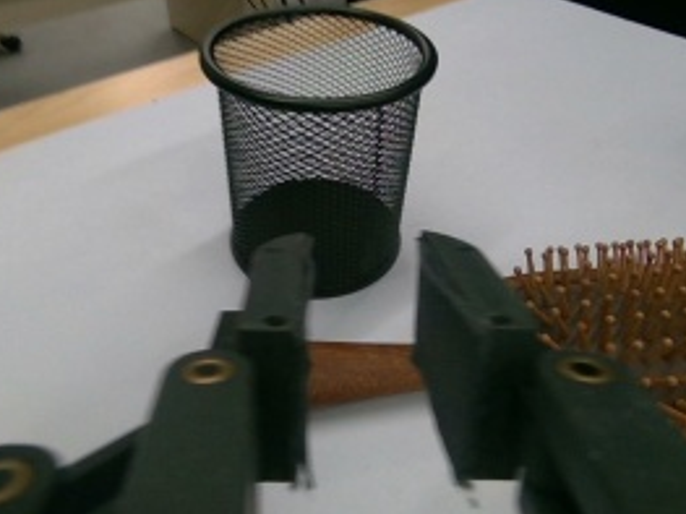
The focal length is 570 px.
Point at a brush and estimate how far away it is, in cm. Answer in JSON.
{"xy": [666, 314], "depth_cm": 20.9}
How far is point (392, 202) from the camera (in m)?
0.237
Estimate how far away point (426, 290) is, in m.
0.095
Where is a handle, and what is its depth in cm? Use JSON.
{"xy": [361, 371], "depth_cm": 20.6}
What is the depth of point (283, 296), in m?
0.084
